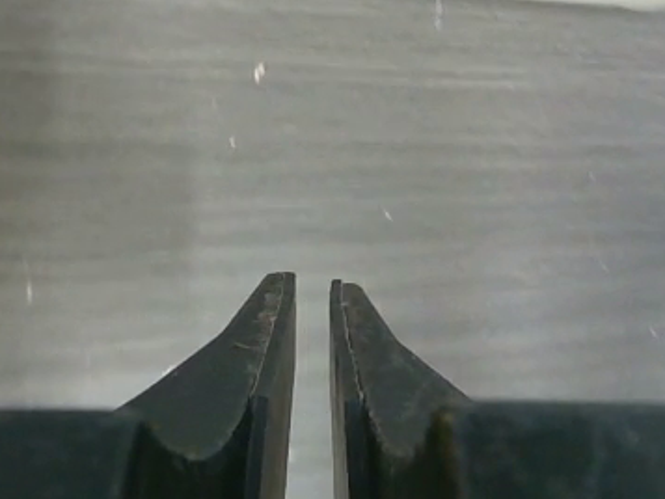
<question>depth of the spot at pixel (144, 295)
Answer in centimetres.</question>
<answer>About 26.1 centimetres from the camera.</answer>
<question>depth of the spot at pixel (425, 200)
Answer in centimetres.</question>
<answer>About 30.1 centimetres from the camera.</answer>
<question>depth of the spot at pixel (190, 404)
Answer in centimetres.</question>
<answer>About 8.2 centimetres from the camera.</answer>
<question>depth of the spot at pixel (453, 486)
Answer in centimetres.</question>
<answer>About 4.3 centimetres from the camera.</answer>
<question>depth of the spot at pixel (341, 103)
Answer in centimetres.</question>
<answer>About 28.3 centimetres from the camera.</answer>
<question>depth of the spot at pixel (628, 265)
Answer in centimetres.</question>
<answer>About 34.4 centimetres from the camera.</answer>
